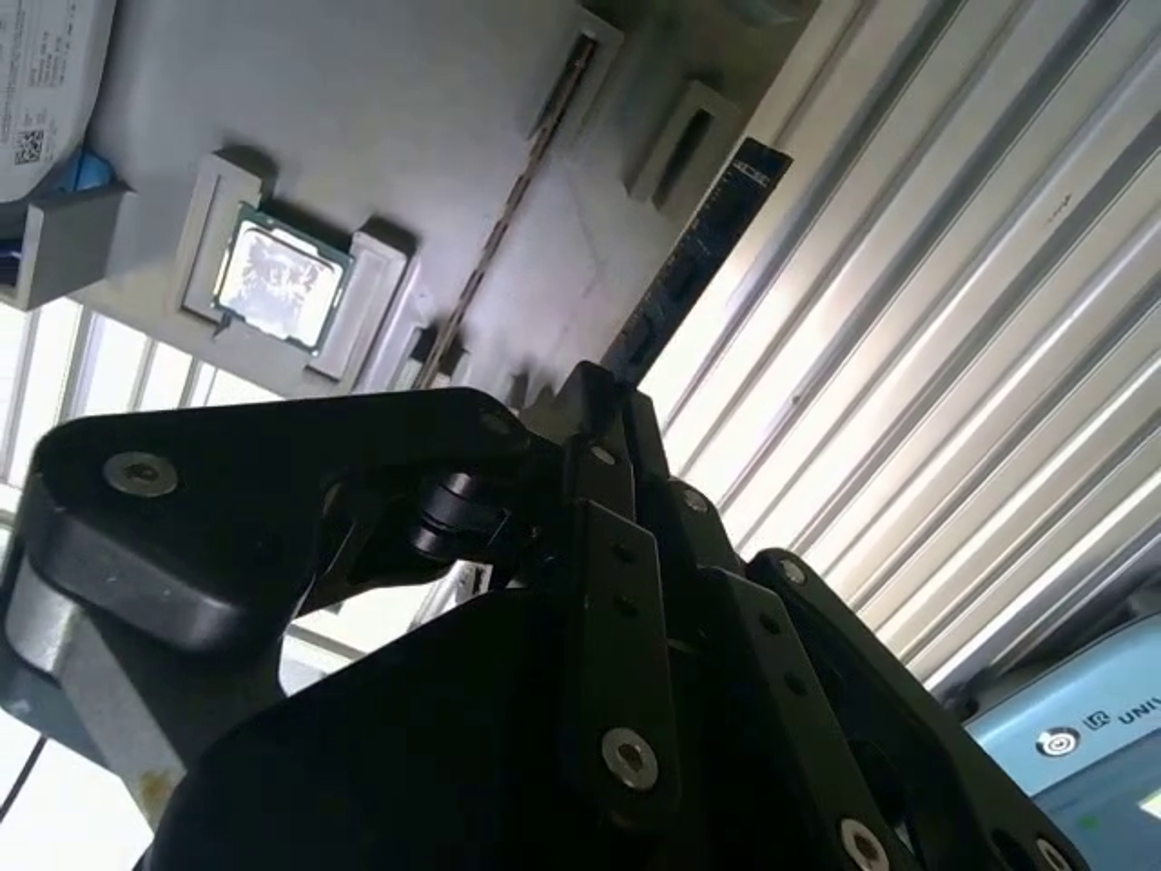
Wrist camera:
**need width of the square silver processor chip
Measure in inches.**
Roughly 1.4 inches.

